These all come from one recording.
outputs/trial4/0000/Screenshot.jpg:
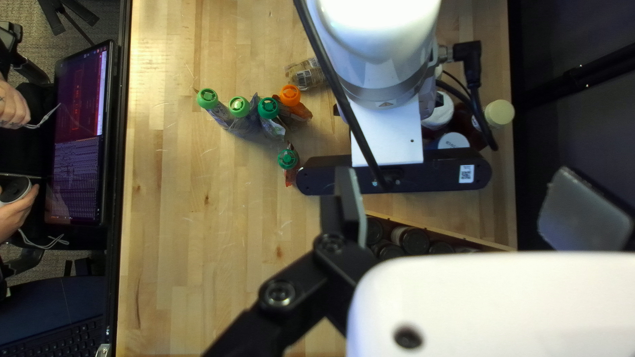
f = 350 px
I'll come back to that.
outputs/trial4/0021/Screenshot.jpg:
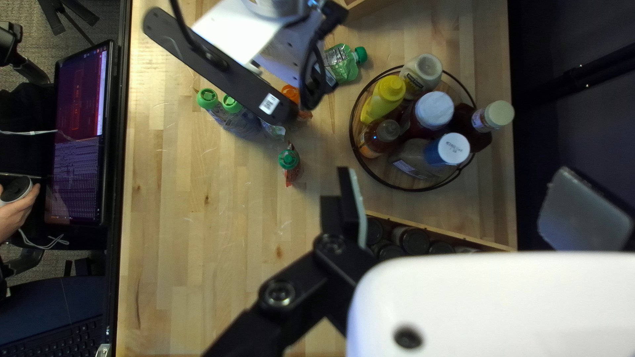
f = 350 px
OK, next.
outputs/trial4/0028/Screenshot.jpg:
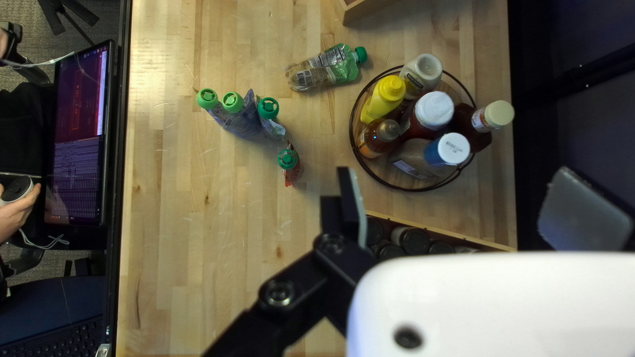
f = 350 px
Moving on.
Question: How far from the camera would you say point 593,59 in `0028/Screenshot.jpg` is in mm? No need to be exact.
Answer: 690

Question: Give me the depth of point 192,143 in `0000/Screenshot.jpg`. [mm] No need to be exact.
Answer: 684

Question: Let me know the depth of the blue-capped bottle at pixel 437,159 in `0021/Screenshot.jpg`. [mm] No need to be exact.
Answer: 473

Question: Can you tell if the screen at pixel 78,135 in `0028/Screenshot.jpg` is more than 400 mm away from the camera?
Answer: Yes

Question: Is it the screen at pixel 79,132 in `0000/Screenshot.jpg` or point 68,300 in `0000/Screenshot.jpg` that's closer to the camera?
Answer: screen at pixel 79,132 in `0000/Screenshot.jpg`

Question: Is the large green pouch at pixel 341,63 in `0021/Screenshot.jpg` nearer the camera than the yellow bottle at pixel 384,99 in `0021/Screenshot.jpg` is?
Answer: No

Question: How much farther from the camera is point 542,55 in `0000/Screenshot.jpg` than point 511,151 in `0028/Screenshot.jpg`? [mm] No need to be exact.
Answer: 135

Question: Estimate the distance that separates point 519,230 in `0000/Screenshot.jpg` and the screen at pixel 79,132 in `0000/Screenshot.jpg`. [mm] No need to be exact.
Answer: 1054

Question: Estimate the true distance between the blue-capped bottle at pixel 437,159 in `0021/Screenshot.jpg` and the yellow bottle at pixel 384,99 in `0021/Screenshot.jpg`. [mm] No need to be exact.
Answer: 126

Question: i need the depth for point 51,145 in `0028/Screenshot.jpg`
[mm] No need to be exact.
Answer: 772

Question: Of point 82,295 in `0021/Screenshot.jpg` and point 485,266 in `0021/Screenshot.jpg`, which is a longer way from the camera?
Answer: point 82,295 in `0021/Screenshot.jpg`

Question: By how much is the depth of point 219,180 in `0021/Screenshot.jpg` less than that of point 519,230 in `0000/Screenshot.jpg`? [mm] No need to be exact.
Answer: 218

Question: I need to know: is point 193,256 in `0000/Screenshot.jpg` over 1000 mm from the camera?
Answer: No

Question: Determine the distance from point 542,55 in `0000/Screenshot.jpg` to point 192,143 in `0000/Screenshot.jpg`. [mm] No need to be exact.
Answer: 825

